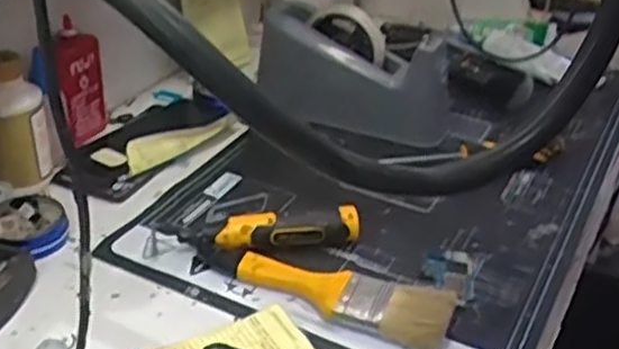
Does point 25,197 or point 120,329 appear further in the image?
point 25,197

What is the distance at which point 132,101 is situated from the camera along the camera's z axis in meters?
0.840

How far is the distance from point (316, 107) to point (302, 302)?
32.0 cm

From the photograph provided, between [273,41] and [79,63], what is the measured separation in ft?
0.683

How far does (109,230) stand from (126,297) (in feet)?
0.295

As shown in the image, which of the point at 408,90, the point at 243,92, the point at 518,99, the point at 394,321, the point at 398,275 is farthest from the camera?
the point at 518,99

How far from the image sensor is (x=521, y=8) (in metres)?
1.103

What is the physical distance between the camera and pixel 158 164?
731 millimetres

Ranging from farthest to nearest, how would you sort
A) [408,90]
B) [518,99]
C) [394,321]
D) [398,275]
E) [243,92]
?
[518,99]
[408,90]
[398,275]
[394,321]
[243,92]

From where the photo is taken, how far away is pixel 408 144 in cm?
83.3

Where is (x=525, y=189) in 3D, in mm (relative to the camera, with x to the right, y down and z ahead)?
(209, 15, 757)

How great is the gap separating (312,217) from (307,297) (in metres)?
0.081

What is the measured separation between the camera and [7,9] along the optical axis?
698mm

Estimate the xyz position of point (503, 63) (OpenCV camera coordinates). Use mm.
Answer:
(248, -141, 1002)

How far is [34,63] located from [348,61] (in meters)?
0.312

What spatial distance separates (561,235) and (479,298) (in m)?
0.130

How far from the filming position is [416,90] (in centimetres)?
83.1

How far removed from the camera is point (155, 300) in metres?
0.593

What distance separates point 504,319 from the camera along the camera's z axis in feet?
1.949

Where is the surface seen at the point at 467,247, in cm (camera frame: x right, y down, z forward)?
(13.5, 6.2, 66.5)

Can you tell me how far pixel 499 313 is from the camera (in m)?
0.598

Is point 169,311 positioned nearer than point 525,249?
Yes
